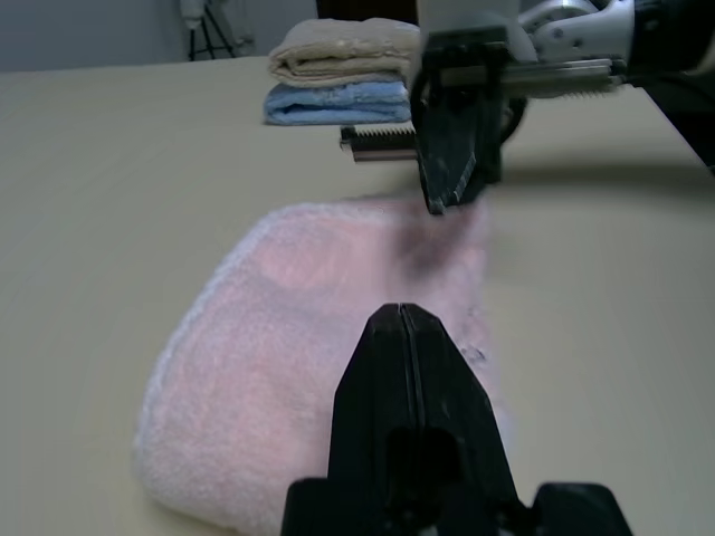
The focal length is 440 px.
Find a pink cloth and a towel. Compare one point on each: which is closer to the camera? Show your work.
Pink cloth: at (235, 421), depth ≈ 16.5 cm
Towel: at (365, 101), depth ≈ 46.1 cm
Comparison: 16.5 < 46.1
Closer to the camera: pink cloth
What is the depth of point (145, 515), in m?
0.178
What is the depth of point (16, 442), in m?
0.213
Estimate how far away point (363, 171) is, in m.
0.393
